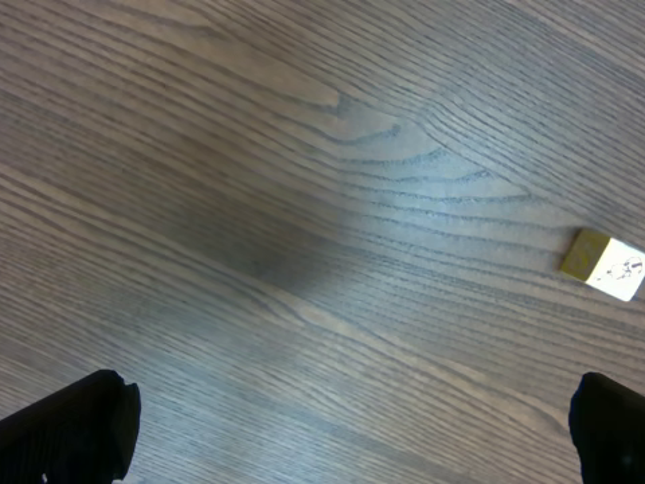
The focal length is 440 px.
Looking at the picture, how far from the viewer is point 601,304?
0.926 feet

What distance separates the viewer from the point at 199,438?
11.59 inches

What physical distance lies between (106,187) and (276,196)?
0.328 ft

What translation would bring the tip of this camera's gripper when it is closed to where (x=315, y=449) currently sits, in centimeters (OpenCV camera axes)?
(-0.7, 10.8, 20.3)

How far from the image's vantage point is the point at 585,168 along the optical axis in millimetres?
266

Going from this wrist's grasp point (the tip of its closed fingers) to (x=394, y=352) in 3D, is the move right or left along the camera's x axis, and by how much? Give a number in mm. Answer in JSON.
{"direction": "right", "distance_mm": 45}

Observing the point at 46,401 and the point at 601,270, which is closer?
the point at 46,401

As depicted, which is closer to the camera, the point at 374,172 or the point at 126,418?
the point at 126,418

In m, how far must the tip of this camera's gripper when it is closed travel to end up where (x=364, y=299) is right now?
0.18

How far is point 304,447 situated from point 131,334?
0.14 metres

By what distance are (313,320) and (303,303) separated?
0.01 meters

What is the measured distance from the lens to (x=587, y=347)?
28.8 centimetres

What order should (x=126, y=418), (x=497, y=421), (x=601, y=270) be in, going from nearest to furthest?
(x=126, y=418) → (x=601, y=270) → (x=497, y=421)

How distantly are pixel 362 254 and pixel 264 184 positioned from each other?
0.07m

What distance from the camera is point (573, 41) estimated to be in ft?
0.83

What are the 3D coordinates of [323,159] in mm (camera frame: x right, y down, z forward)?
(1, -49, 262)

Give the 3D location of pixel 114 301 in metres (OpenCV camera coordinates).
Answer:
(-0.129, 0.037, 0.275)

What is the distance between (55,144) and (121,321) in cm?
11.2

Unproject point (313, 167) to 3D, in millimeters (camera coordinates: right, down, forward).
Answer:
(-5, -45, 262)

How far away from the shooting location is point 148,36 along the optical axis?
0.811 feet

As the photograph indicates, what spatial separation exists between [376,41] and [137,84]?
139mm

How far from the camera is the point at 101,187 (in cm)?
26.2

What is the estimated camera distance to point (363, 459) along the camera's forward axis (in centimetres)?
30.0

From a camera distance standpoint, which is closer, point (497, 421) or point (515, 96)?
point (515, 96)

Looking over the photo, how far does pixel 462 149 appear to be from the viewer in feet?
0.86

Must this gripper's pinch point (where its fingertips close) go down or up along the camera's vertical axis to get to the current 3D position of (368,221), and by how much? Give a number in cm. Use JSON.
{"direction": "up", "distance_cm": 4.7}

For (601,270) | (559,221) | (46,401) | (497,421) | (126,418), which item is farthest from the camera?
(497,421)
